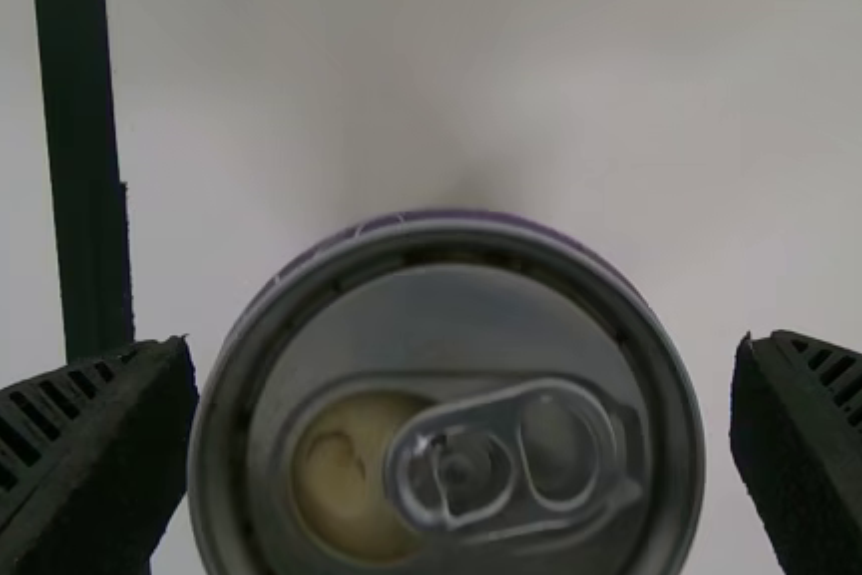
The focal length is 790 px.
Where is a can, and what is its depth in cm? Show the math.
Position in the image: (447, 446)
Edge pixels: (209, 385), (689, 545)
Apparent size = √((689 - 209)² + (545 - 385)²) = 506 px
Actual size ≈ 5.6 cm
Depth = focal length · actual size / apparent size = 790 · 5.6 / 506 = 8.7 cm
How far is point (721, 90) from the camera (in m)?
0.237
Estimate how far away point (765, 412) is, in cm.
10.3
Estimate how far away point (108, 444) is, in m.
0.088
